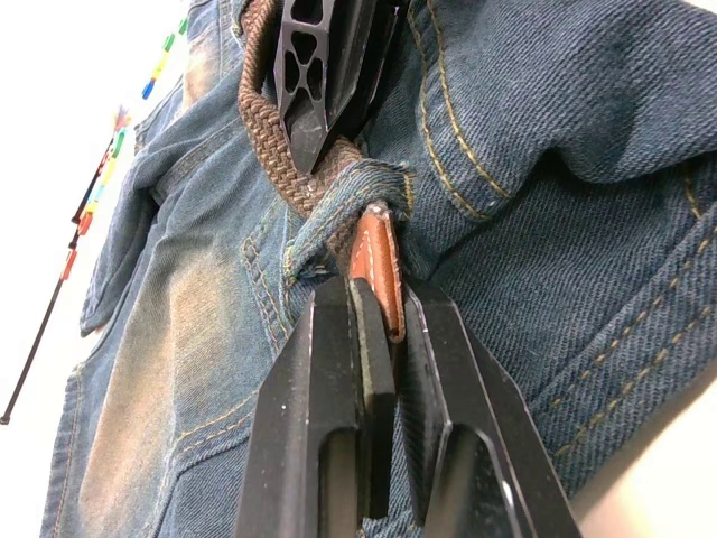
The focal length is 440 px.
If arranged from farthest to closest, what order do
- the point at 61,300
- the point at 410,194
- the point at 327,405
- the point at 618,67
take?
the point at 61,300 > the point at 410,194 > the point at 618,67 > the point at 327,405

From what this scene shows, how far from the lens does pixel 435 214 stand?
0.102m

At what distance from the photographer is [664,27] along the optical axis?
7.5 cm

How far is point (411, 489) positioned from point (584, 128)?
0.237 ft

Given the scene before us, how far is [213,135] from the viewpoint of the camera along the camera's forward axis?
10.43 inches

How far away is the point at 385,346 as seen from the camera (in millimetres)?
69

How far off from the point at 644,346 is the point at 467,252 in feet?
0.141

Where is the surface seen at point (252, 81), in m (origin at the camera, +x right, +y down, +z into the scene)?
(-0.034, -0.062, 0.146)

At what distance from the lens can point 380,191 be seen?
0.100m

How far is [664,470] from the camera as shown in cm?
6.9

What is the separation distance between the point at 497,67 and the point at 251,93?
86 mm

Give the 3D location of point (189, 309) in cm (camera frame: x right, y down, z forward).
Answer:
(-7.9, 2.1, 21.0)

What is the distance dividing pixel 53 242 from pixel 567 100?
0.690 metres

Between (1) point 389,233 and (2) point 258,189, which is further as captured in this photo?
(2) point 258,189

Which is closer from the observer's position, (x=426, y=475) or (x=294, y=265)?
(x=426, y=475)

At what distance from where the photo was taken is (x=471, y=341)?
0.070m

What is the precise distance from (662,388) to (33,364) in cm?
65.7

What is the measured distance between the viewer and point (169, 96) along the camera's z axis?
0.474m

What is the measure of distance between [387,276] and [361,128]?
0.070 metres

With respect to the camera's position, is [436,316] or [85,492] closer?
[436,316]

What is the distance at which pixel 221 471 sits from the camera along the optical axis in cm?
15.1

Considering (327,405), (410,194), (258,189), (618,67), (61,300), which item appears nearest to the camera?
(327,405)

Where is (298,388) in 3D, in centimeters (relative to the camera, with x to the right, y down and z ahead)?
(-0.8, 1.7, 6.2)
